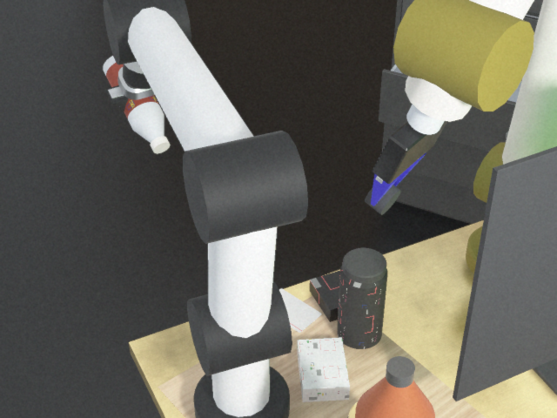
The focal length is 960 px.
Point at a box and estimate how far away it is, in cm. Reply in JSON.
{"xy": [323, 369], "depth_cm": 137.5}
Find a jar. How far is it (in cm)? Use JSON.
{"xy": [362, 298], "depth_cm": 136.7}
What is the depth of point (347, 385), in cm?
135.3
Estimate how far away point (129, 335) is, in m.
2.41
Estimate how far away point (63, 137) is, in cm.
306.7
